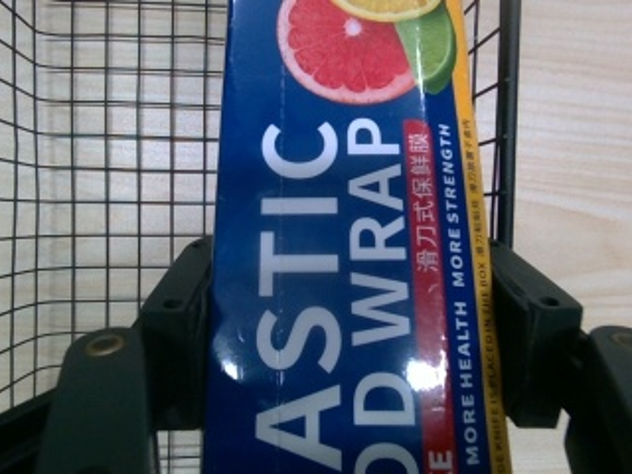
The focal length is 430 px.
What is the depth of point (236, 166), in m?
0.082
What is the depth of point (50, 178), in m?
0.170
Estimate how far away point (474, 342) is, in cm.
7.5
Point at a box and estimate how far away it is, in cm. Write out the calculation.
Location: (354, 372)
Edges: (216, 237), (486, 237)
Size in pixels = 486 - 216 = 270 px
Actual size: about 5.0 cm
Distance from the camera = focal length * actual size / size in pixels = 430 * 5.0 / 270 = 8.0 cm
